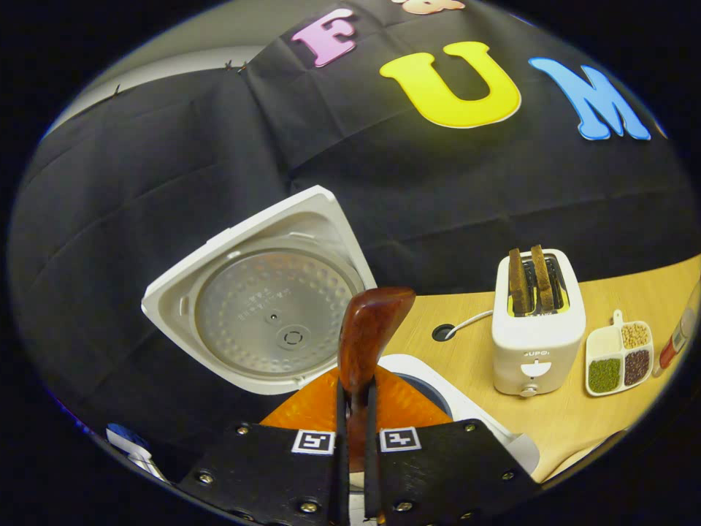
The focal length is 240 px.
Verify: the white toaster at pixel [537, 328] has smaller depth from the camera than the spoon at pixel [367, 332]. no
The spot at pixel [224, 361] — depth, in millimetres? Roughly is fine. 225
is the spot at pixel [481, 353] further away than 590 millimetres from cam no
Depth estimate for the open lid at pixel [265, 305], please. Report lengths in millimetres. Roughly is fine. 226
So how far away from us is the spot at pixel [366, 230] in this picture, in millimetres? Roughly is fine. 738
